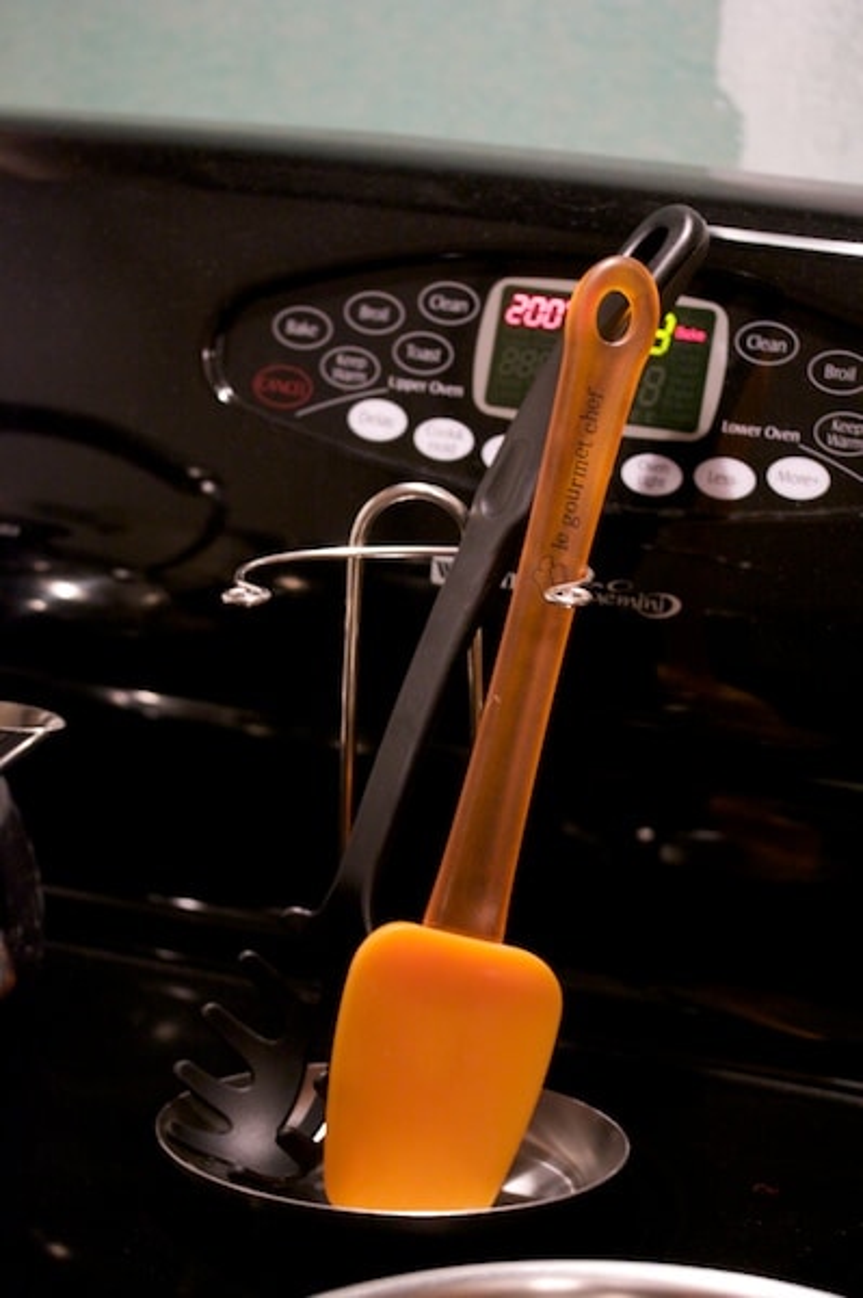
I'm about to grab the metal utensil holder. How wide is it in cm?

13 centimeters

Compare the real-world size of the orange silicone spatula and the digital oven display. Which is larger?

the orange silicone spatula

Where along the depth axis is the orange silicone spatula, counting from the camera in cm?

84 centimeters

